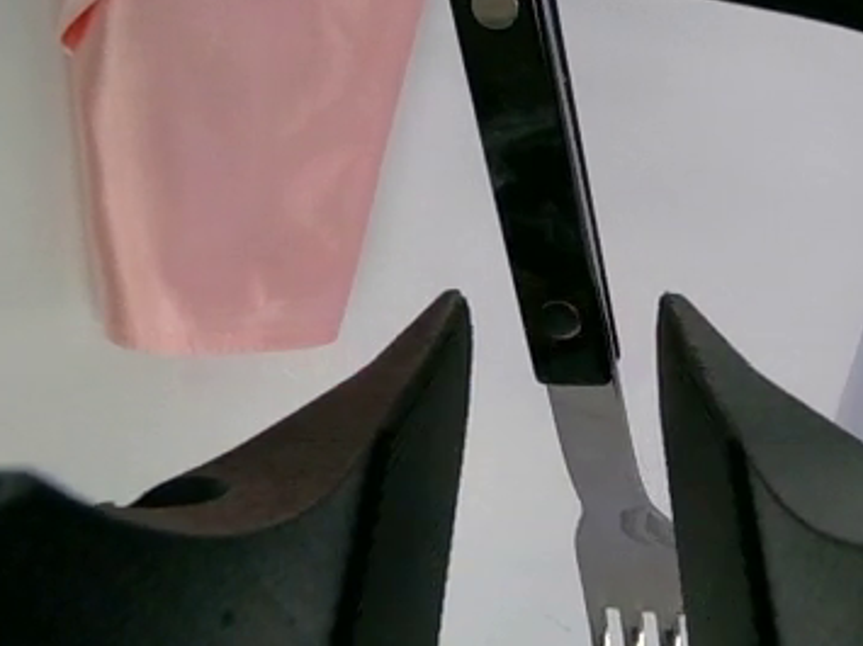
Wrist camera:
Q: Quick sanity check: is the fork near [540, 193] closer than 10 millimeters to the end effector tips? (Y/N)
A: N
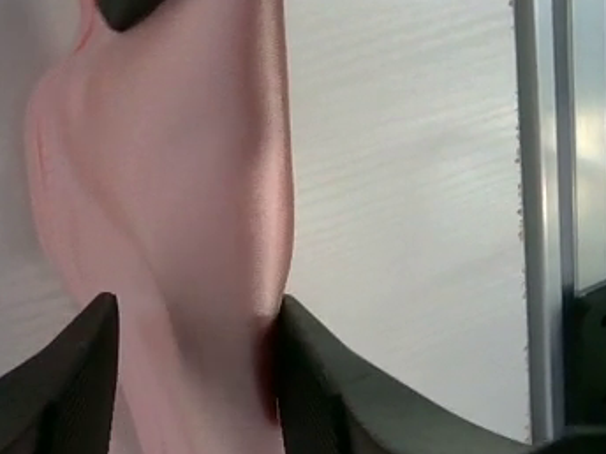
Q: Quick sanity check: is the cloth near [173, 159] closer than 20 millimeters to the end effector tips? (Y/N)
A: N
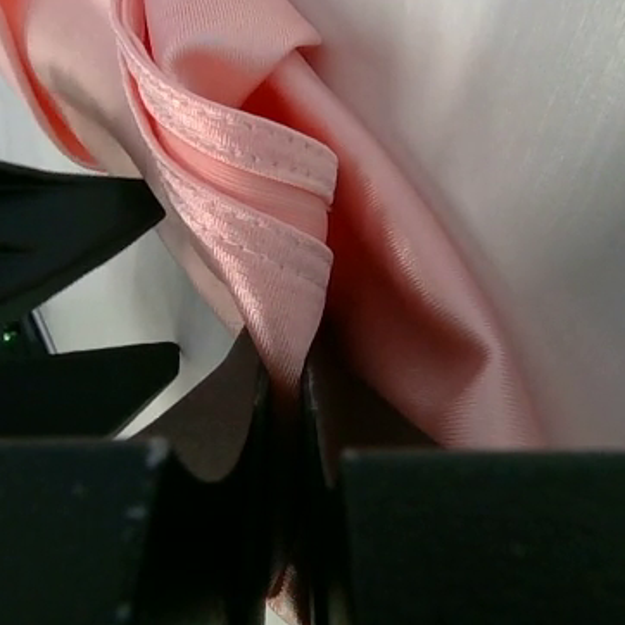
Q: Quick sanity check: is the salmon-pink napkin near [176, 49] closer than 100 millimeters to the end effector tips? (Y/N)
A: Y
